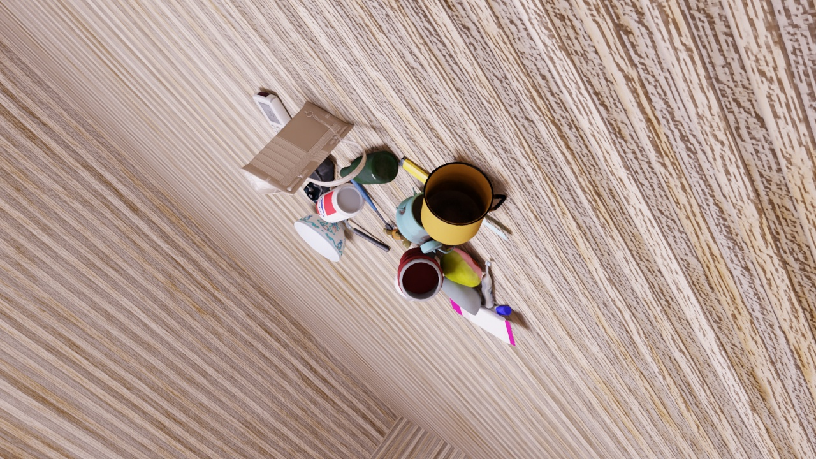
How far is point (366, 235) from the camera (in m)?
1.372
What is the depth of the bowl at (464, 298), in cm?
119.7
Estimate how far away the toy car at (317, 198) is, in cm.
133.5
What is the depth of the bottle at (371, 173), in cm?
105.7
